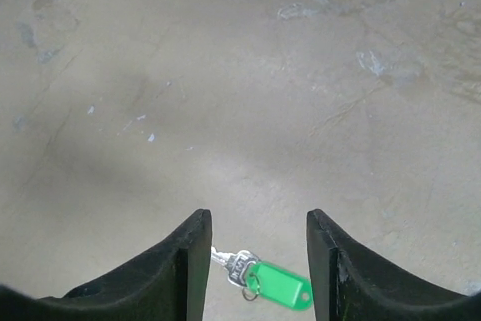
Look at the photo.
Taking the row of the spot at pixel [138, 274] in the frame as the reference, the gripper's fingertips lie above it.
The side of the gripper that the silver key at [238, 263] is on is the left.
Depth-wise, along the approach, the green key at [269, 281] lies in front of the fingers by 3cm.
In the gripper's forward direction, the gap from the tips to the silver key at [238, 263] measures 5cm.
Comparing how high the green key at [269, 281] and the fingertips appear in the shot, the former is lower.
